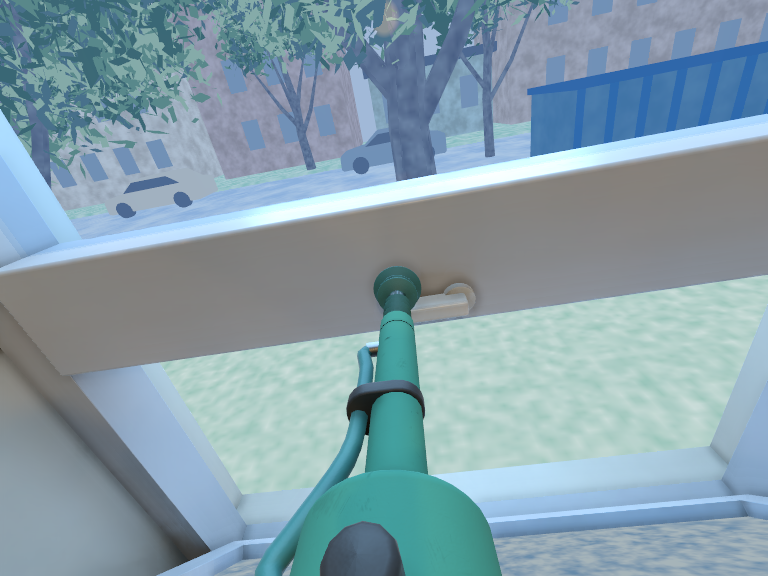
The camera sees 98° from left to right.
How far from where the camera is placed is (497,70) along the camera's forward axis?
64.907 ft

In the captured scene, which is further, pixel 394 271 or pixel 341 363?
pixel 341 363

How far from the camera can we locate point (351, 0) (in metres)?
3.555

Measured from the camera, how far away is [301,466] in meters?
2.232

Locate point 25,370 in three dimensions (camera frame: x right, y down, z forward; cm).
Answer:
(-34.9, 8.0, 32.8)

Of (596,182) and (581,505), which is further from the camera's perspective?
(581,505)

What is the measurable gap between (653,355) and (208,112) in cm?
2249.3

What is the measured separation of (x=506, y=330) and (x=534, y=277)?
3.024 meters

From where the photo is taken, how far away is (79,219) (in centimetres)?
1690.3

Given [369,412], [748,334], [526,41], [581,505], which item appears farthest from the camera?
[526,41]

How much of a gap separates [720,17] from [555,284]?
87.755 ft

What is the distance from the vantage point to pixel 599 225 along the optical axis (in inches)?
9.76

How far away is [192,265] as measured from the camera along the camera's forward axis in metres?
0.265

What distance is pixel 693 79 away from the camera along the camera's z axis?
6.126 meters

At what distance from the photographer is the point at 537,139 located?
8.220 metres

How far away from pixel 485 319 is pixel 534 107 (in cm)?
719.6

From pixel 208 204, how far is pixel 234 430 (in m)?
13.321

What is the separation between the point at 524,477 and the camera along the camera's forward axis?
58.9 cm

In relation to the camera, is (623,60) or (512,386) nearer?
(512,386)

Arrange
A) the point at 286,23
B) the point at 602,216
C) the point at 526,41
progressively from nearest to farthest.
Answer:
1. the point at 602,216
2. the point at 286,23
3. the point at 526,41

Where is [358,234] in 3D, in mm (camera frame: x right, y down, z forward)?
(-19, -40, 252)

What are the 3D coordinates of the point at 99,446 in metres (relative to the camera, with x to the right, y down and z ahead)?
(-0.321, 0.179, 0.380)

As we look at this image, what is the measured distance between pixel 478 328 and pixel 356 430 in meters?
3.230
